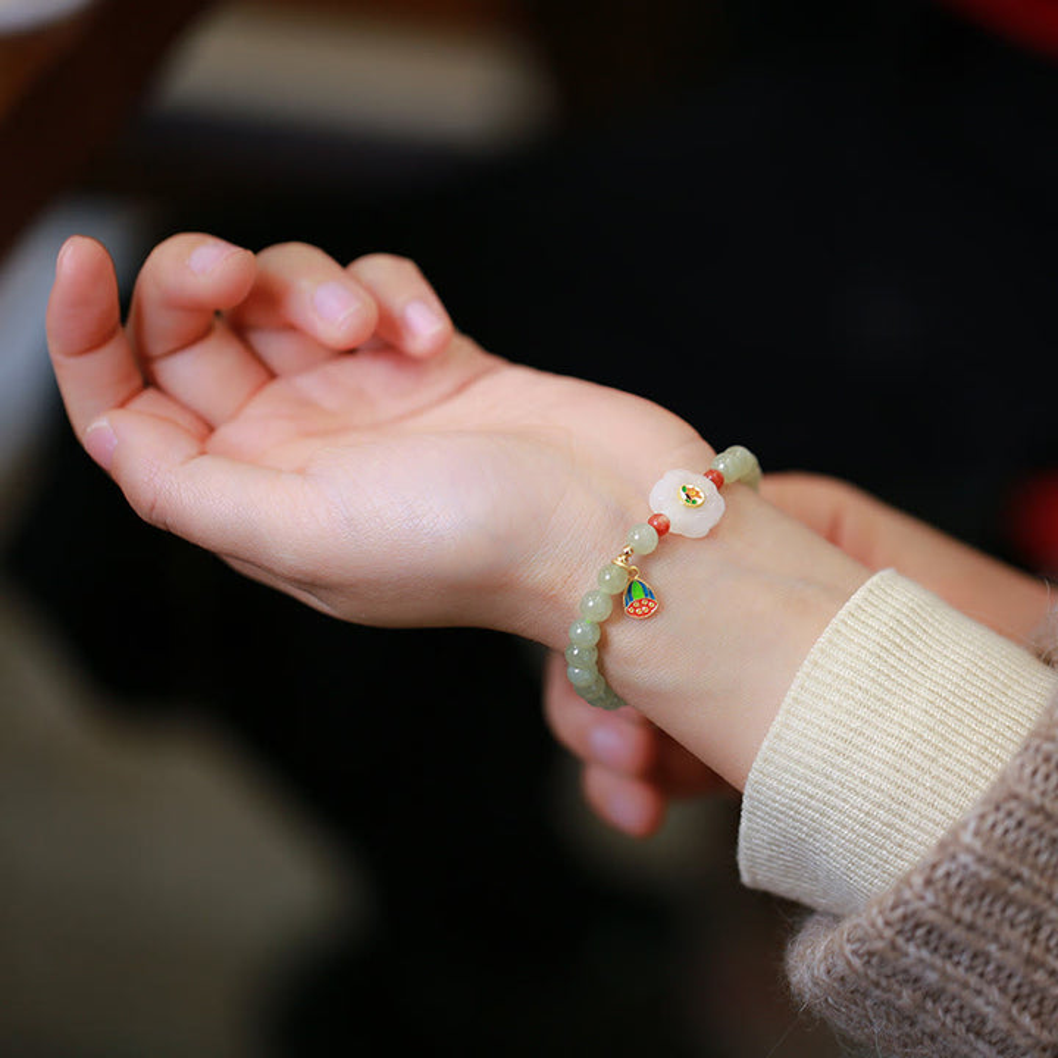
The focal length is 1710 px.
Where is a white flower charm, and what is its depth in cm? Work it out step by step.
Position in the image: (688, 503)
Edge pixels: (657, 484), (717, 520)
Span in pixels = √((717 - 657)² + (520 - 484)²) = 70 px
Actual span ≈ 1.5 cm
Depth = focal length · actual span / span in pixels = 1710 · 1.5 / 70 = 36.6 cm
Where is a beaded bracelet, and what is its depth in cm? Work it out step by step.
Position in the image: (642, 540)
Edge pixels: (569, 681), (733, 445)
Span in pixels = √((733 - 569)² + (681 - 445)²) = 287 px
Actual span ≈ 5.9 cm
Depth = focal length · actual span / span in pixels = 1710 · 5.9 / 287 = 35.2 cm
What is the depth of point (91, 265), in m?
0.34
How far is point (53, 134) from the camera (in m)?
0.39
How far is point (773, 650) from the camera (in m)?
0.35
